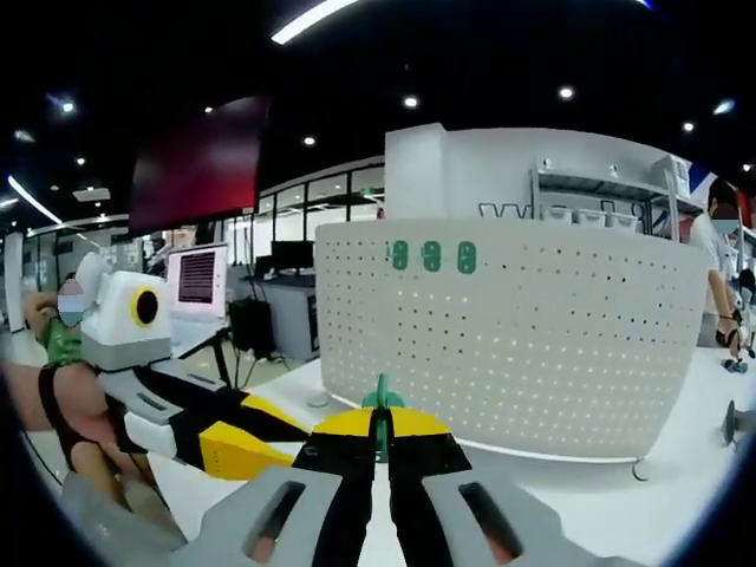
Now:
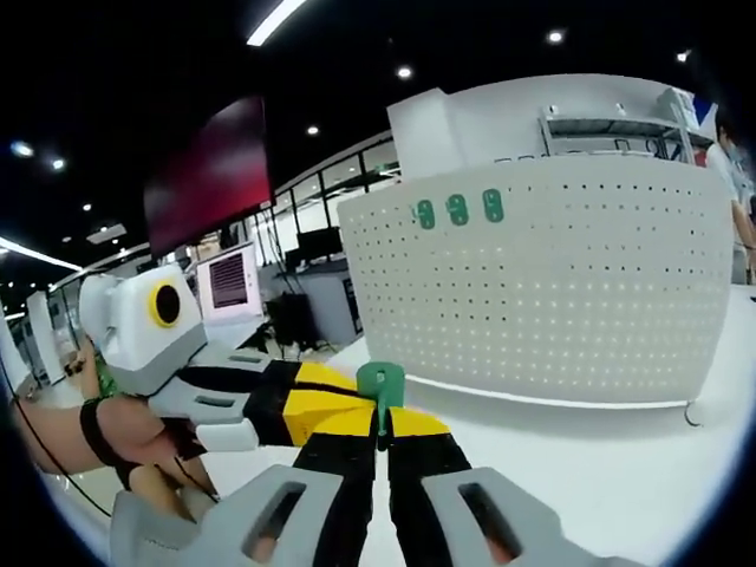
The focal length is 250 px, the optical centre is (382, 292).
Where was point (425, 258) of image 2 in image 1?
[392, 296]
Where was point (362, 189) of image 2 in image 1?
[343, 209]
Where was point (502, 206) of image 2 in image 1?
[476, 259]
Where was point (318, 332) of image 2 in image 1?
[275, 343]
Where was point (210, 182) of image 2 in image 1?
[200, 172]
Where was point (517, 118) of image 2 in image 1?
[510, 166]
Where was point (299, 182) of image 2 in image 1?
[284, 189]
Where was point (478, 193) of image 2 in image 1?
[455, 243]
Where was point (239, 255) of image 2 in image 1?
[212, 254]
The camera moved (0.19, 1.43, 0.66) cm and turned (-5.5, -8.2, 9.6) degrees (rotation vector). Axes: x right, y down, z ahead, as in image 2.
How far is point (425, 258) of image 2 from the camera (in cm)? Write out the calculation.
Match in image 1: (392, 296)
Lens distortion: small
With the camera's turn undone = (392, 296) rotated by (5.5, 8.2, -9.6) degrees = (427, 267)
Disparity in y = 267 - 258 = 9 px, too small to triangulate
Depth by eye ≈ 38.4 cm
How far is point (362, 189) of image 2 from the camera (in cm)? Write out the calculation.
Match in image 1: (343, 209)
Lens distortion: small
With the camera's turn undone = (343, 209) rotated by (5.5, 8.2, -9.6) degrees = (363, 188)
Disparity in x = 363 - 362 = 1 px, too small to triangulate
Depth by eye ≈ 390.6 cm
